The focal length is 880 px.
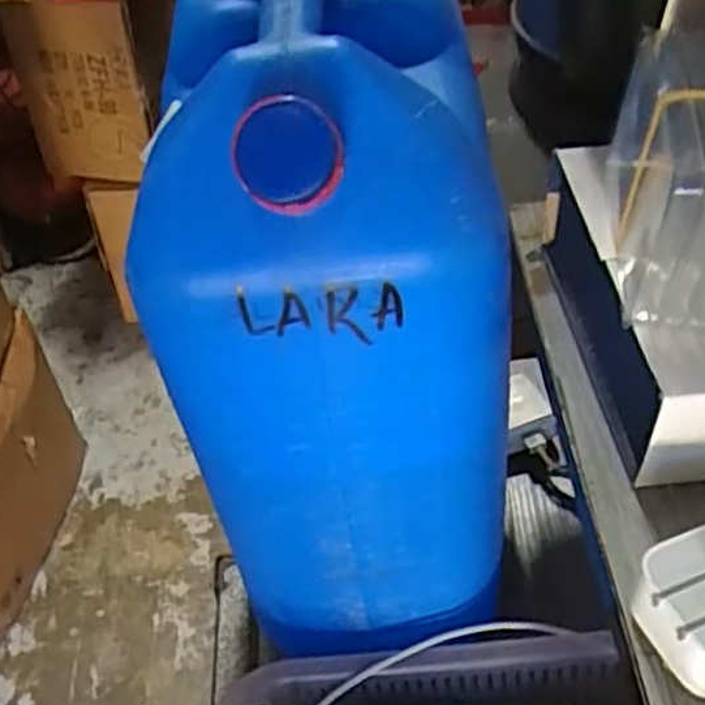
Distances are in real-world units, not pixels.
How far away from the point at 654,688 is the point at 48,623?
1437mm

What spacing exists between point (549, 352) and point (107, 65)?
4.789 ft

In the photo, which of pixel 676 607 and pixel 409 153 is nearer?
pixel 676 607

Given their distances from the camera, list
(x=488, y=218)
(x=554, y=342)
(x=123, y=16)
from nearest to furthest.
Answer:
(x=488, y=218) < (x=554, y=342) < (x=123, y=16)

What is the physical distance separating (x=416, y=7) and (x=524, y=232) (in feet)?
0.415

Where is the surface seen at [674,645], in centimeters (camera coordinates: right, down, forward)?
(10.1, 9.2, 27.8)

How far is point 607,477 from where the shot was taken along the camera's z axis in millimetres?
350

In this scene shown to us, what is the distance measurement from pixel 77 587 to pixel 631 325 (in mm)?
1453

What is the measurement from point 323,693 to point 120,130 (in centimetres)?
148.0

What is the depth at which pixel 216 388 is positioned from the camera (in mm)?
390

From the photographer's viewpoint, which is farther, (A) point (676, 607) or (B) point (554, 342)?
(B) point (554, 342)

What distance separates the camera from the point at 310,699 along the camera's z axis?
1.736 ft

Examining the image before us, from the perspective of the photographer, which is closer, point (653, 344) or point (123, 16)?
point (653, 344)

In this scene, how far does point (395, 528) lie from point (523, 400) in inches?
10.97

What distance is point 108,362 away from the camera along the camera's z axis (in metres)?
2.015

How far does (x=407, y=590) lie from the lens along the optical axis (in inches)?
19.91

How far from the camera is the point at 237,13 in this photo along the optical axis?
0.460 metres

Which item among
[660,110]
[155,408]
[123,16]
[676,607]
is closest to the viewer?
[676,607]

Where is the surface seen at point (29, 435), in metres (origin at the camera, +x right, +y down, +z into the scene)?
(-0.560, 0.145, 1.510)

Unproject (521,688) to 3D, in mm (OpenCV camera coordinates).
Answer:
(102, 202, 530)

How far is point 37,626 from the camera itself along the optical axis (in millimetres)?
1522

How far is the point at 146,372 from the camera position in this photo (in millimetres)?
1964

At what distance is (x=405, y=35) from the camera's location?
45.0 cm
